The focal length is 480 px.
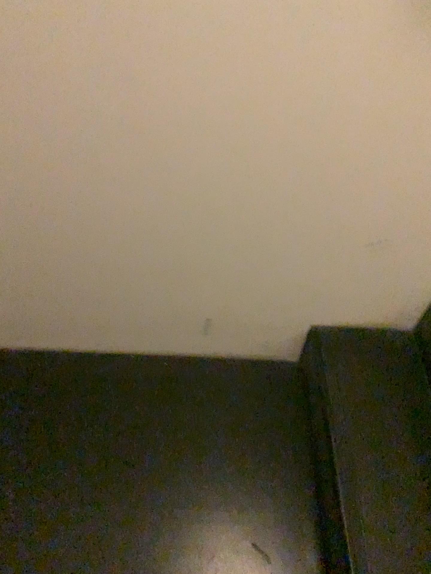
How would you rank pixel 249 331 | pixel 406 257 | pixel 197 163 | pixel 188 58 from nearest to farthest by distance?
pixel 188 58, pixel 197 163, pixel 406 257, pixel 249 331

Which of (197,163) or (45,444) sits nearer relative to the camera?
(197,163)

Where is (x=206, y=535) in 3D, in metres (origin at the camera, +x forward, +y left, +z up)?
(1.07, 0.02, -0.58)

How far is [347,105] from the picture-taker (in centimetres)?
79

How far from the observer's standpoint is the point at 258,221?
99 cm

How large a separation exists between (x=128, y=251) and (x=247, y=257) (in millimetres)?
266

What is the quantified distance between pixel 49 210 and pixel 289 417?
796 millimetres

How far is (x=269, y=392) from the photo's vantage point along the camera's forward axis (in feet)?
4.32

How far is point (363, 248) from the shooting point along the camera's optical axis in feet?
3.43

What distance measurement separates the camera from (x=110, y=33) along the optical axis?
0.70 meters

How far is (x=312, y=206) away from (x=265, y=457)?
64cm

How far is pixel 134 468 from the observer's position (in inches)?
45.7

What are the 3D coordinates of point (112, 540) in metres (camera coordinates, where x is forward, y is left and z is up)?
(1.05, 0.23, -0.57)

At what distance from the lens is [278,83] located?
2.49ft

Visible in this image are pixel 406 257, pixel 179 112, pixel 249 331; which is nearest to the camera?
pixel 179 112

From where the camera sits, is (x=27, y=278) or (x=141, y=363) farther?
(x=141, y=363)

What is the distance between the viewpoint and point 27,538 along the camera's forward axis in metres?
1.05

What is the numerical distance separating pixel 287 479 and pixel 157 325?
506mm

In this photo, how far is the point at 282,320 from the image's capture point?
1.25m

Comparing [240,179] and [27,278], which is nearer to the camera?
[240,179]

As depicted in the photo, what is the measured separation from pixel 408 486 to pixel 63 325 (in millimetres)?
912

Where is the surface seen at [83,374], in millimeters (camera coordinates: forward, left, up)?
(1312, 362, -258)

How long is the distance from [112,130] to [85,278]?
1.36ft
